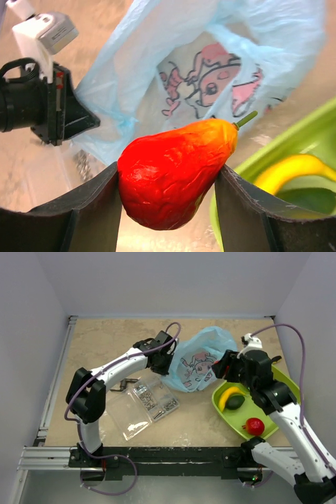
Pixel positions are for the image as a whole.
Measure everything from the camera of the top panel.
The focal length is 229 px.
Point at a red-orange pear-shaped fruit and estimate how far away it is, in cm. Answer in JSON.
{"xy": [178, 152], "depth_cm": 11.6}
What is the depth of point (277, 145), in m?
0.292
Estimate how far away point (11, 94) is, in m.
0.244
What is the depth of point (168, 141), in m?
0.121
